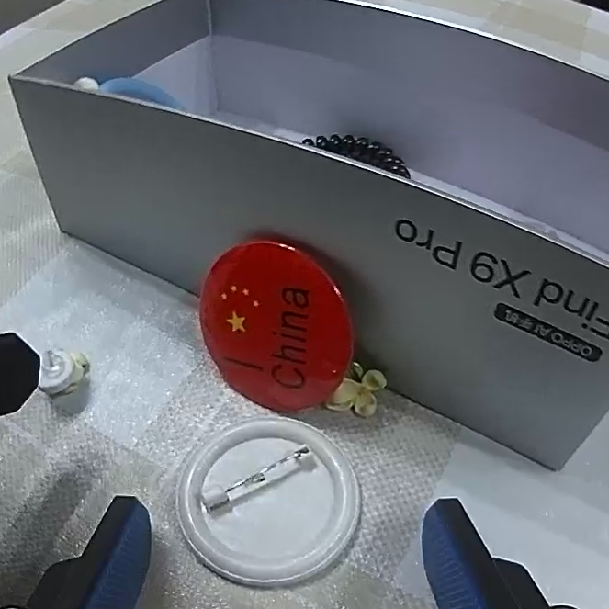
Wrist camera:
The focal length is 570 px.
What's the camera depth reading for the red China badge at <276, 323>? I need it in inches. No need to be exact. Return JSON.
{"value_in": 5}

Distance of the white pin badge at <271, 501> from the lens? I need it in inches. No need to be exact. Return JSON.
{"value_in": 5}

Need to know the nearer one: the grey box at <457, 312> or the small white-and-yellow earring at <62, 369>. Return JSON.
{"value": "grey box"}

What's the as-the-crow-flies distance from the small white-and-yellow earring at <62, 369> to the grey box at <457, 312>? I need it in inches. No need to be exact. Return JSON.
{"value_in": 4}

